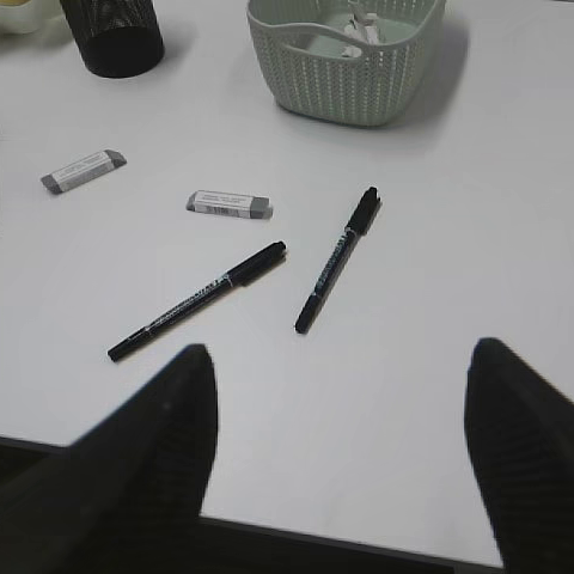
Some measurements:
Sideways, where's the eraser at (107, 160) compared to the fingertips in metres?
0.19 to the left
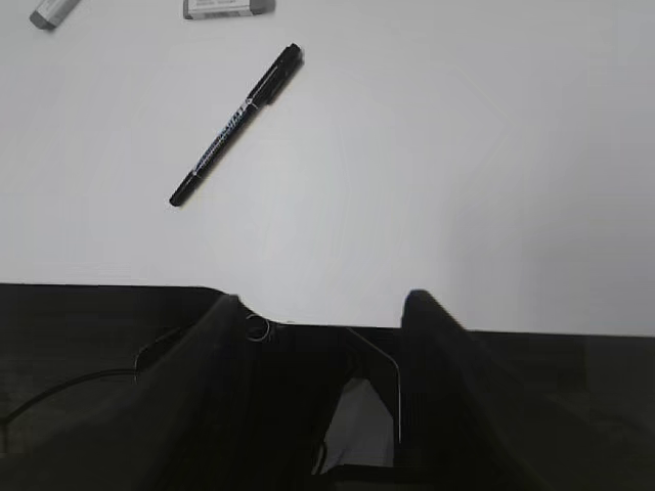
Sideways, where's the black pen at (288, 61) compared to the fingertips in metres?
0.02 to the left
